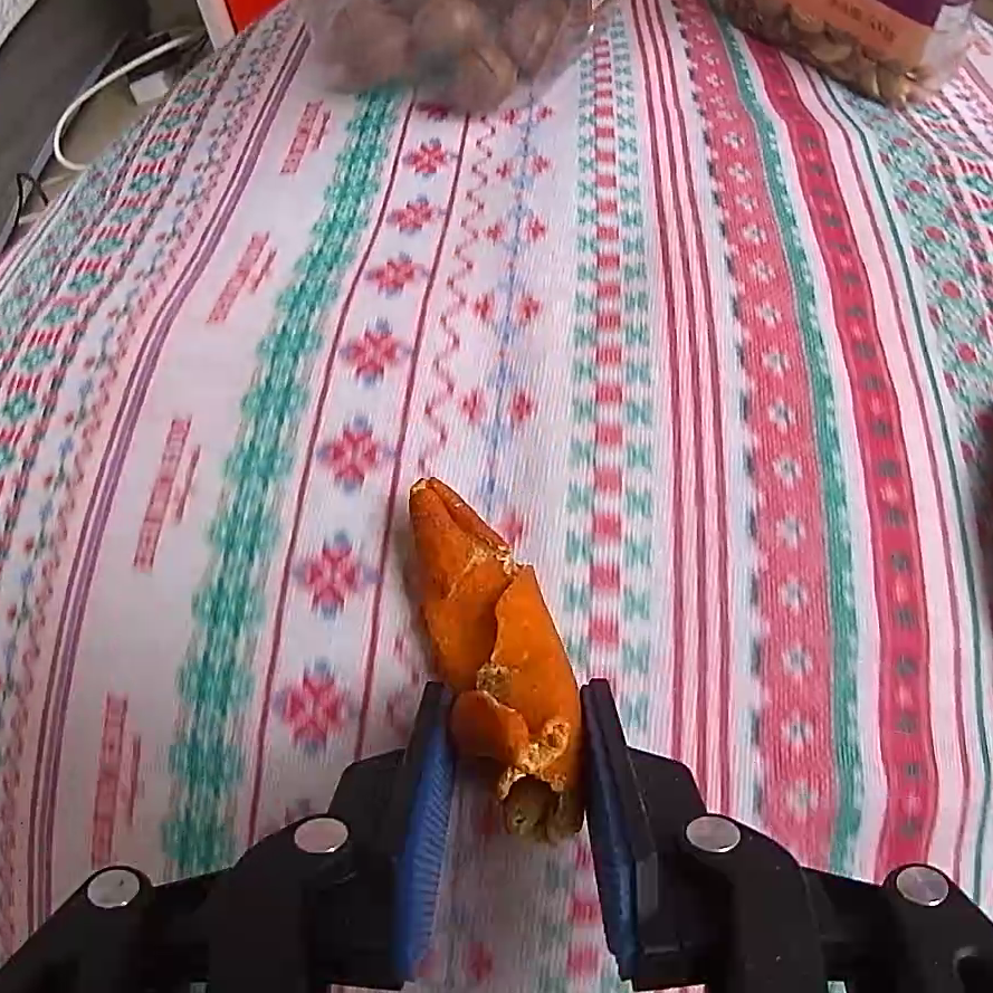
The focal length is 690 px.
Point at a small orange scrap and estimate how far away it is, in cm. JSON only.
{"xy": [496, 642], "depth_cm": 12.6}
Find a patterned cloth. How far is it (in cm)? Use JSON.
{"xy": [707, 320], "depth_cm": 16.5}
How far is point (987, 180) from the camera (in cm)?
18.5
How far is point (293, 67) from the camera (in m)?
0.227
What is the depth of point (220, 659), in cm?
13.9
